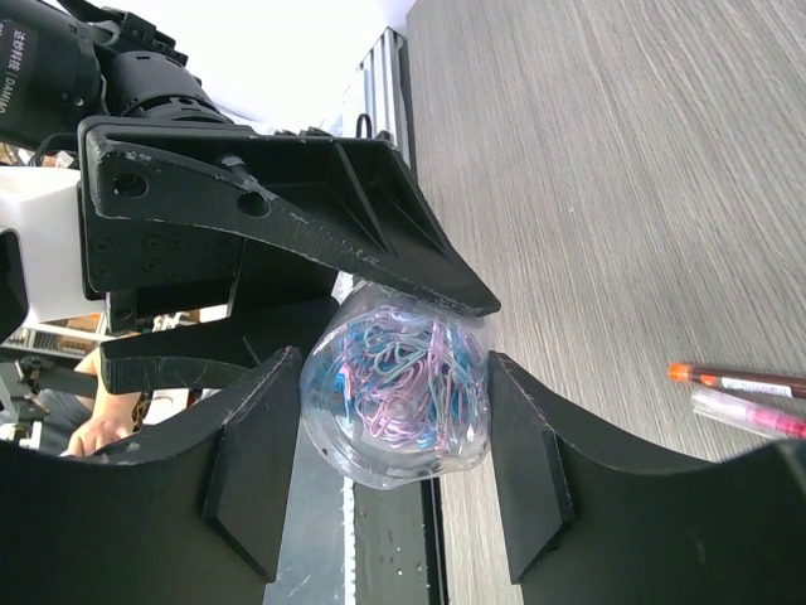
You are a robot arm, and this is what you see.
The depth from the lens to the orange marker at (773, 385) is 9.2 inches.
